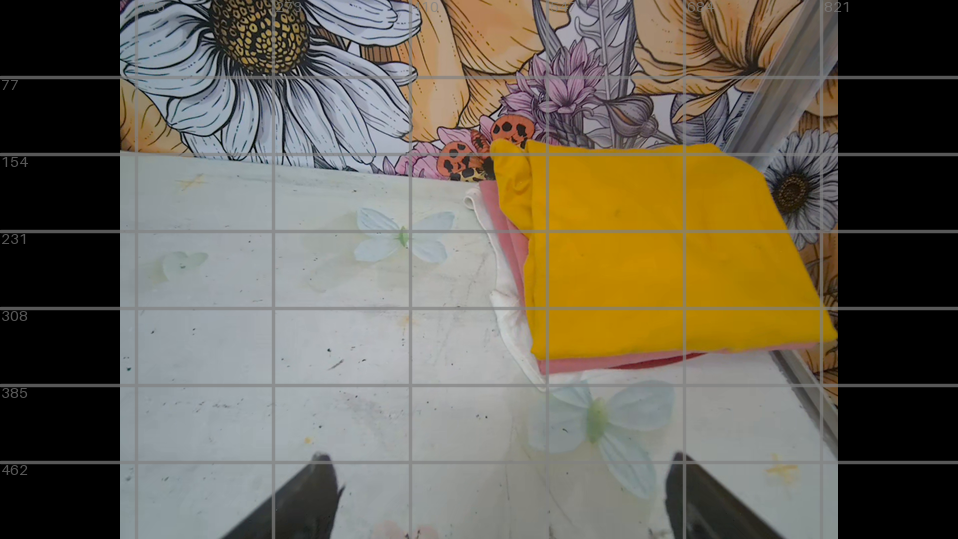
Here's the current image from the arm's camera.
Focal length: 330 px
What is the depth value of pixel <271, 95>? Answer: 0.419 m
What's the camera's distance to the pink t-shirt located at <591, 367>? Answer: 0.221 m
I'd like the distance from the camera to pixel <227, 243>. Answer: 0.332 m
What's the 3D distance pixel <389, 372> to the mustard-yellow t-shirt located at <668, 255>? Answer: 0.213 m
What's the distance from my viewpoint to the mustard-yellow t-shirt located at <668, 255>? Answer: 0.227 m
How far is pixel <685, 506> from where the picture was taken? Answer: 0.077 m
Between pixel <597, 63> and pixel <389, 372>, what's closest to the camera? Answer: Pixel <389, 372>
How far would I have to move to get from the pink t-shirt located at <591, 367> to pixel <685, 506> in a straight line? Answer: 0.147 m
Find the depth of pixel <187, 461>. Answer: 0.200 m
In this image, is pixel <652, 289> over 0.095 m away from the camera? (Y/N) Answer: Y
